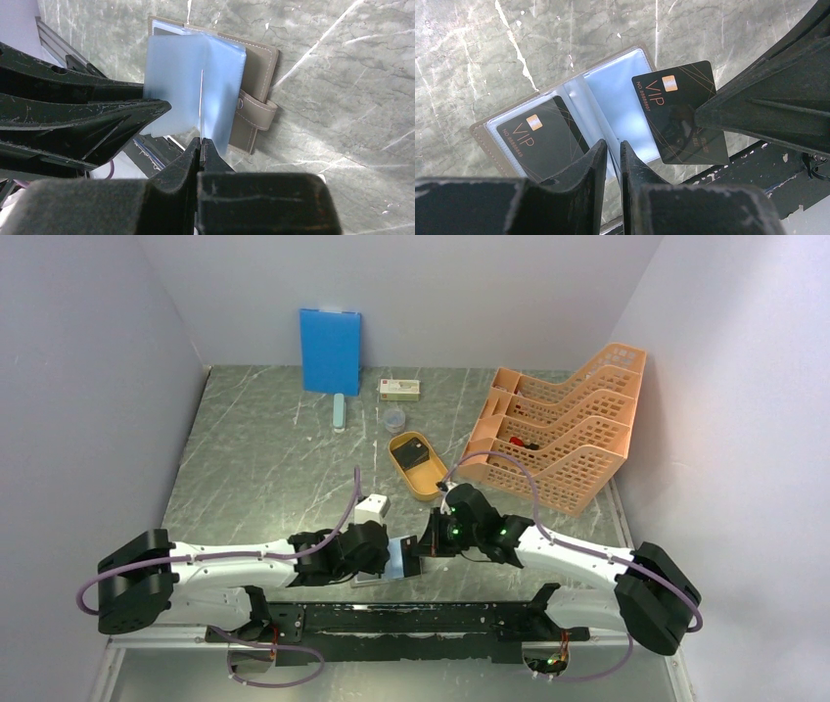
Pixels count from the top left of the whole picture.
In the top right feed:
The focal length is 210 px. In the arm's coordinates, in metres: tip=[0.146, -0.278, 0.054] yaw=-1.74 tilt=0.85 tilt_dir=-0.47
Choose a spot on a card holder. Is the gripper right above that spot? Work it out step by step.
Card holder: at (617, 81)
Spot straight below the gripper: (600, 134)
Gap right in the image ≈ 0.015 m
Gap up in the image ≈ 0.047 m
Image right, in the arm's axes = (cos(yaw), sin(yaw)) = (cos(-1.74), sin(-1.74)) = (-0.168, -0.986)
Image up, in the arm's axes = (-sin(yaw), cos(yaw)) = (0.986, -0.168)
Move = gap right * image right + gap up * image up = 0.015 * (-0.168, -0.986) + 0.047 * (0.986, -0.168) = (0.044, -0.023) m
Target = tip + move = (0.146, -0.278) + (0.044, -0.023) = (0.190, -0.301) m
Length of the move = sqrt(0.044^2 + (-0.023)^2) = 0.050 m
Lined up (within 0.02 m)? 0.050 >= 0.02, so no
